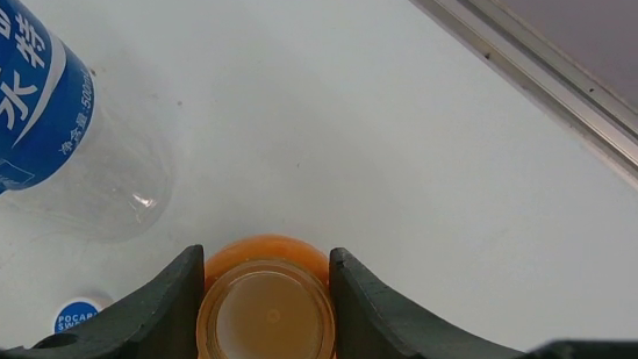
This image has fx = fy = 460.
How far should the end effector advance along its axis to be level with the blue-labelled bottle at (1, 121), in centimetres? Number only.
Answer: 1.5
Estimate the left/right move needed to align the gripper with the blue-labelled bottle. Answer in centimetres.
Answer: 7.3 to the left
